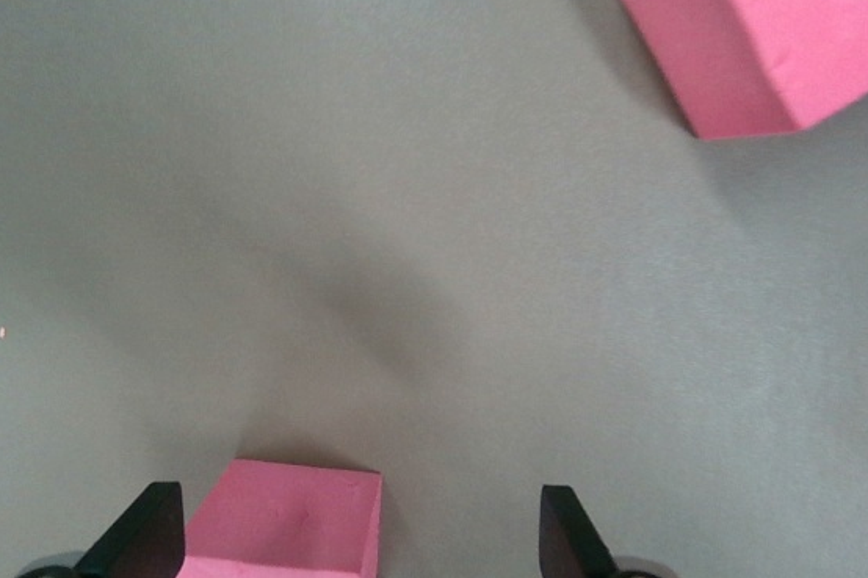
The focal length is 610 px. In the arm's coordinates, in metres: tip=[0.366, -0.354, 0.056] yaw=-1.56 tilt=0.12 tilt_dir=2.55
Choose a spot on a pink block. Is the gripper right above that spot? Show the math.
Pink block: pixel (762, 8)
Where the gripper would land: (384, 421)
Error right in the image ≈ 0.096 m
Error up in the image ≈ 0.127 m
Image right, in the arm's axes = (cos(yaw), sin(yaw)) = (cos(-1.56), sin(-1.56)) = (0.011, -1.000)
Image up, in the arm's axes = (-sin(yaw), cos(yaw)) = (1.000, 0.011)
Move = error right · image right + error up · image up = 0.096 · (0.011, -1.000) + 0.127 · (1.000, 0.011) = (0.128, -0.095) m
Target = tip + move = (0.366, -0.354) + (0.128, -0.095) = (0.494, -0.449) m
Distance to move = √(0.128² + (-0.095)²) = 0.159 m
Lined up (within 0.02 m)? 0.159 ≥ 0.02, so no
